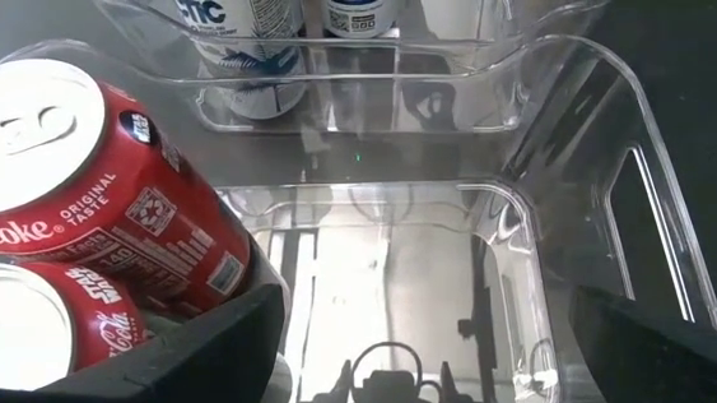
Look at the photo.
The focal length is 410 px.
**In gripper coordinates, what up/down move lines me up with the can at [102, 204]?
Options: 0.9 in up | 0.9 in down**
0.9 in up

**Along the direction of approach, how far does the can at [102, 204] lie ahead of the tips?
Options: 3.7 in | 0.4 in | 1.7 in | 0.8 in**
0.8 in

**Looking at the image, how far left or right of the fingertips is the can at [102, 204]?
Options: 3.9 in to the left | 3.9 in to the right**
3.9 in to the left

